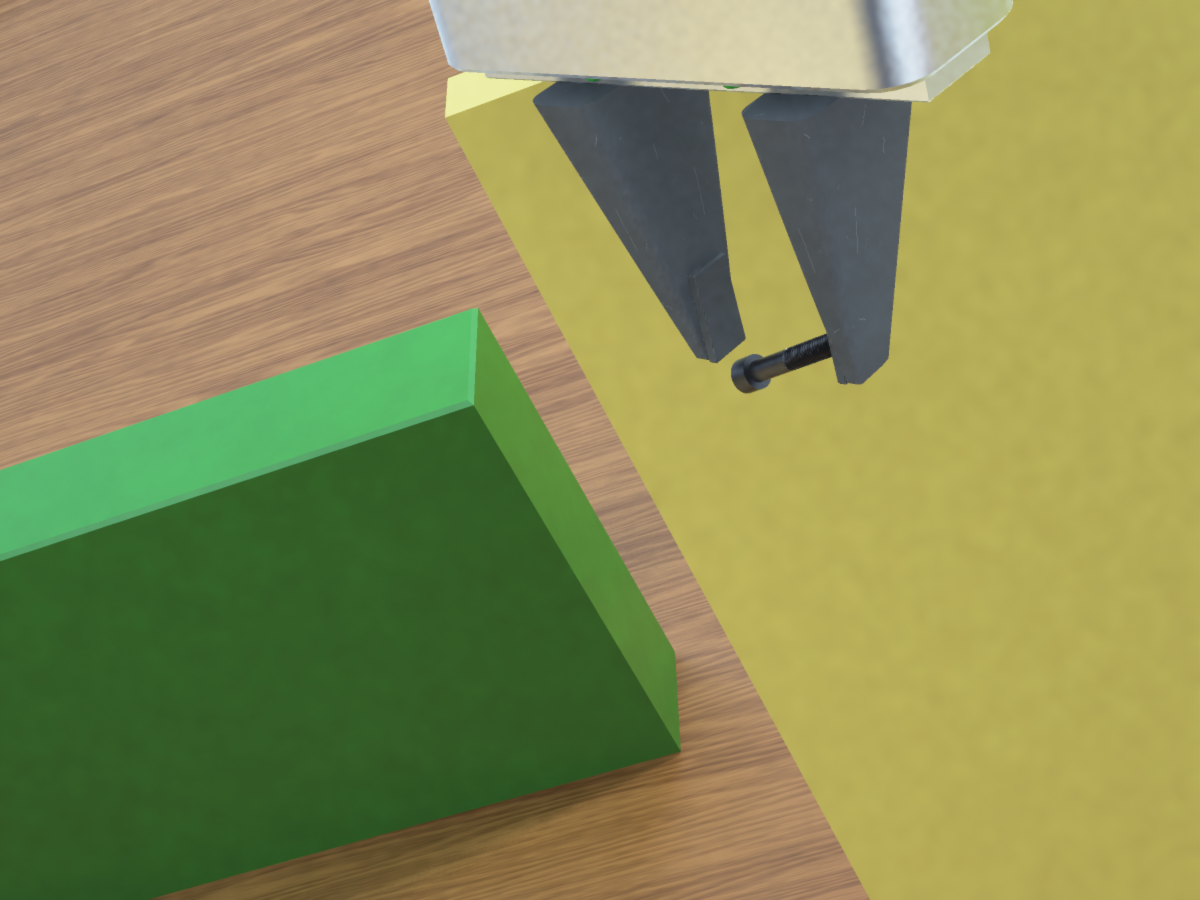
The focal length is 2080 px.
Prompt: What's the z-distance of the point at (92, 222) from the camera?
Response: ~324.7 centimeters

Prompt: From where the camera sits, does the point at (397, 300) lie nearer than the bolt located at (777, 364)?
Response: No

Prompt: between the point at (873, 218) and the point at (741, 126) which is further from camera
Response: The point at (741, 126)

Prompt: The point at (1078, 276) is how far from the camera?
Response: ~60.6 centimeters

